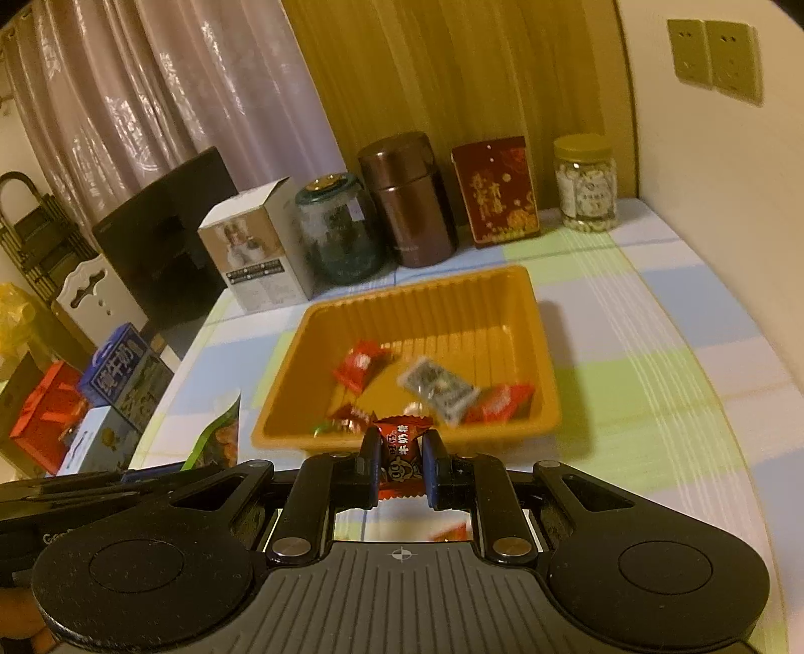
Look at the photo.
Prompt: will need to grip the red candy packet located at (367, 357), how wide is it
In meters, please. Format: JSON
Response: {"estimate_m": 0.040}

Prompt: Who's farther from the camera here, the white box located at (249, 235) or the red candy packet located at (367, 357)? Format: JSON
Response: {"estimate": "white box"}

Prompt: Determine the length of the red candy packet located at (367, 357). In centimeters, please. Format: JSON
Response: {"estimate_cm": 6.2}

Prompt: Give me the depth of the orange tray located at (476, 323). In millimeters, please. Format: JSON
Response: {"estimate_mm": 431}

